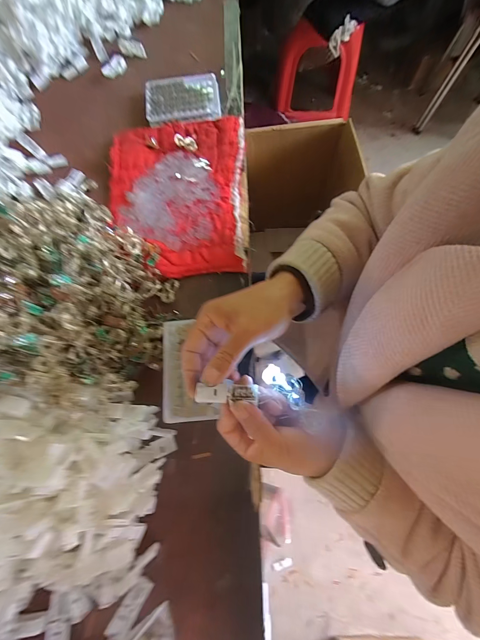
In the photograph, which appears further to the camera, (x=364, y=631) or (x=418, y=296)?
(x=364, y=631)

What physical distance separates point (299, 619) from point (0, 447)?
1.061 meters

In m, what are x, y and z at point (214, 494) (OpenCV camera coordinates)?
(-0.032, 0.218, 0.329)

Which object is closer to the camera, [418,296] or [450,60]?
[418,296]

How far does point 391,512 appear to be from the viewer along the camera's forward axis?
24.6cm

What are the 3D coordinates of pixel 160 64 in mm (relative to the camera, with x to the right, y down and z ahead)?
(-167, -535, 562)

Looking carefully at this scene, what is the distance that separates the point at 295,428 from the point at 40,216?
0.405 metres

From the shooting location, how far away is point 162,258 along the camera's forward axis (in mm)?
398

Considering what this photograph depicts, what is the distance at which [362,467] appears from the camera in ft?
0.820

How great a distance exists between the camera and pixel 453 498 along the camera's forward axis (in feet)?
0.621

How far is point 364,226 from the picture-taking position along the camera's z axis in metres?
0.304

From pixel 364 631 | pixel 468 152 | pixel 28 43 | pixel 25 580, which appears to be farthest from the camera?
pixel 364 631

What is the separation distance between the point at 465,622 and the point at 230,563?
0.225 m

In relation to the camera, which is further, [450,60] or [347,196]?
[450,60]

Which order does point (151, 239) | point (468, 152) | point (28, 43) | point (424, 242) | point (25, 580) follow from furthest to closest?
point (28, 43) → point (151, 239) → point (25, 580) → point (424, 242) → point (468, 152)

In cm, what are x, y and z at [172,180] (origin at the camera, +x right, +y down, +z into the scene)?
(-11.2, -23.1, 44.2)

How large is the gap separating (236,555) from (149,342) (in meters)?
0.280

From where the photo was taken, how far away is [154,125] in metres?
0.484

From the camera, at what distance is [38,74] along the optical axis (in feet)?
1.763

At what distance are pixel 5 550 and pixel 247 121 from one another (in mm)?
1489

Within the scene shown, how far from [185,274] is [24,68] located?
1.949ft

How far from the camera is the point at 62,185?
0.443 meters

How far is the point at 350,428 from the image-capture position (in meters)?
0.260
